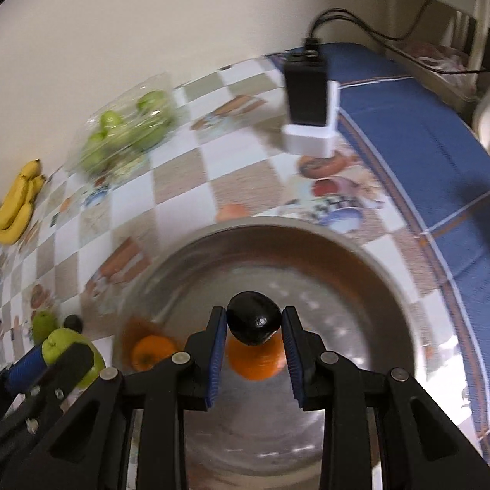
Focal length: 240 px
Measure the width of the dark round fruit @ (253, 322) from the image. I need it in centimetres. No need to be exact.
The dark round fruit @ (253, 322): about 3 cm.
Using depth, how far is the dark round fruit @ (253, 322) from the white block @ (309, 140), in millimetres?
Roughly 174 mm.
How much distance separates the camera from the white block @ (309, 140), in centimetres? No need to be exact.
That's 20 cm.
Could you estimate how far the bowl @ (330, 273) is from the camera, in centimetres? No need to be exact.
The depth is 17 cm.
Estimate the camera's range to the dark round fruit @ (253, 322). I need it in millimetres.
It's about 113 mm away.
